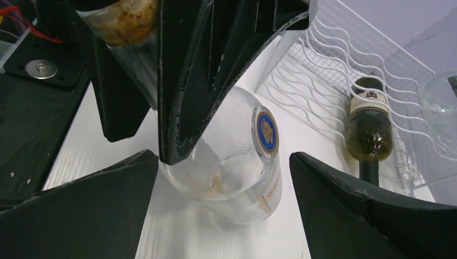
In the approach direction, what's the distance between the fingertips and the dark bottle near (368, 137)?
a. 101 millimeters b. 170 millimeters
b
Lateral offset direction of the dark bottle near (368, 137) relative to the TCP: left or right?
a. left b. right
b
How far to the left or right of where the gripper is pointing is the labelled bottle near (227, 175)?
3 millimeters to the right
